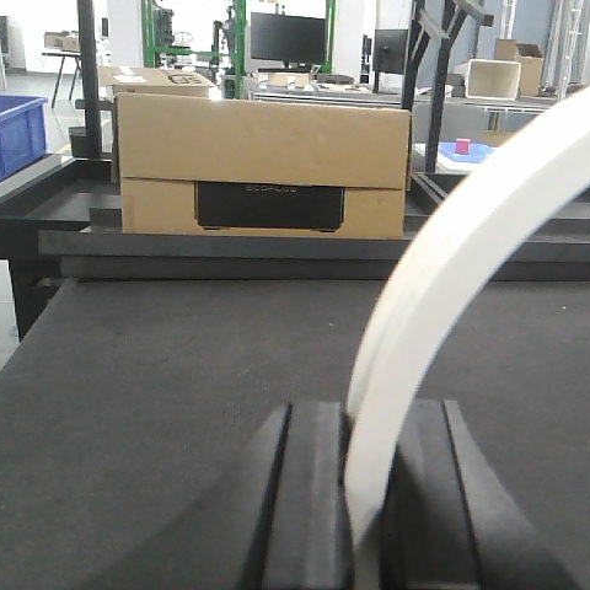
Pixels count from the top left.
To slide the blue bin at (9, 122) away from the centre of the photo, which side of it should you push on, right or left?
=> right
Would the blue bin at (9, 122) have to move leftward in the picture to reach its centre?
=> no
